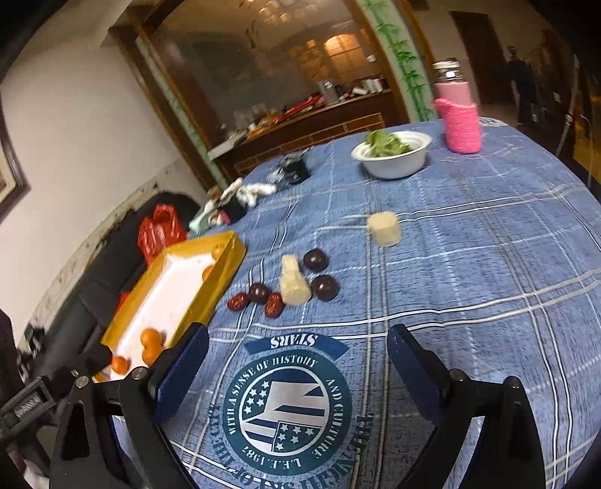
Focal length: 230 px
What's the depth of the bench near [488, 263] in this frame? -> From the viewpoint of this photo, the bench near [488, 263] is 17 centimeters away.
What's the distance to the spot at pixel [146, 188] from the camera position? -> The spot at pixel [146, 188] appears at a camera distance of 139 centimeters.
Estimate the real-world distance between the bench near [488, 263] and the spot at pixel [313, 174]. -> The bench near [488, 263] and the spot at pixel [313, 174] sit about 43 centimeters from each other.
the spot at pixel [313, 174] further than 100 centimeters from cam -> no
